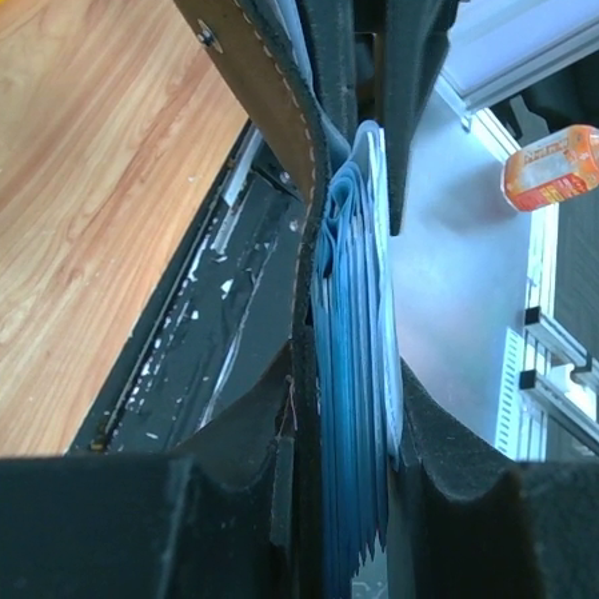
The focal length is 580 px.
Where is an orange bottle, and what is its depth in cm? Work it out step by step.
Location: (560, 166)
Endpoints: (556, 132), (583, 193)
Span in pixels = √((583 - 556)² + (193 - 132)²) = 67 px
True span ≈ 10.3 cm
Depth = focal length · true span / span in pixels = 580 · 10.3 / 67 = 89.2 cm
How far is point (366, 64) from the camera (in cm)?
13.0
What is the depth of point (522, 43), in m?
0.830
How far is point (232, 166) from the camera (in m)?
0.559
